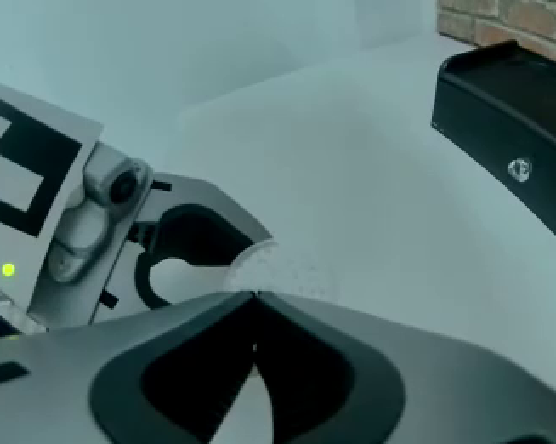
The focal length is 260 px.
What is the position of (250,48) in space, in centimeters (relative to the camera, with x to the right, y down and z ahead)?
(-5.1, -33.5, 42.3)

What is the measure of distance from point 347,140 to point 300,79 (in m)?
0.21

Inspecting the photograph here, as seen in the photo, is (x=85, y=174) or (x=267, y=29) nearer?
(x=85, y=174)

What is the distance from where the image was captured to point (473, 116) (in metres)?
0.20

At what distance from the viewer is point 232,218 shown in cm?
16.9

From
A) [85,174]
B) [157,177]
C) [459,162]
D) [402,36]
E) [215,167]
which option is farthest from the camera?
[402,36]

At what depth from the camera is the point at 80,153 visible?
0.10 m

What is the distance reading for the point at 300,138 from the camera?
0.31m

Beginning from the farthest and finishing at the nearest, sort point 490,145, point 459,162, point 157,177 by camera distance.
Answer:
point 459,162 > point 490,145 > point 157,177

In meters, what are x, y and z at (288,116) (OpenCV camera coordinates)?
(0.016, -0.152, 0.349)

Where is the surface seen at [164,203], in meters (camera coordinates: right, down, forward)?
(-0.069, -0.010, 0.148)

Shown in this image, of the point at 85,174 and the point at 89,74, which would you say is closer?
the point at 85,174

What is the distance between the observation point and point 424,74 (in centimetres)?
33.7

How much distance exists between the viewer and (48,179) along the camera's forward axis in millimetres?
84

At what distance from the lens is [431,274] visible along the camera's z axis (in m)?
0.18

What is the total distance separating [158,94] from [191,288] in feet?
1.46

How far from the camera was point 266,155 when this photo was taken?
1.008 feet

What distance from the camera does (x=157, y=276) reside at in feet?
0.77

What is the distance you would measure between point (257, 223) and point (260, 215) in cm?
7.4

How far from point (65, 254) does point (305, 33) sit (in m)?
0.52

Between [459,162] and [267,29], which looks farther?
[267,29]

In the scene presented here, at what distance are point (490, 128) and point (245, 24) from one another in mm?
434

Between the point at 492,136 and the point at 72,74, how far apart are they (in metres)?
0.70
